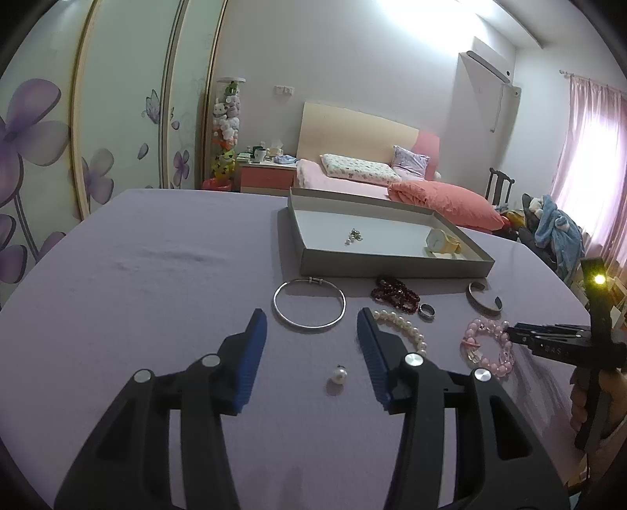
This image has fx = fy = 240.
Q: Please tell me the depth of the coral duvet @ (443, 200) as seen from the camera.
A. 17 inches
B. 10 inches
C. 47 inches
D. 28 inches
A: C. 47 inches
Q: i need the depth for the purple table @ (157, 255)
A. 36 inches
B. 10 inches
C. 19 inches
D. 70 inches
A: B. 10 inches
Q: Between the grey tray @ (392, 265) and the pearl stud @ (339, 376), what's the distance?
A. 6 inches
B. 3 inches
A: A. 6 inches
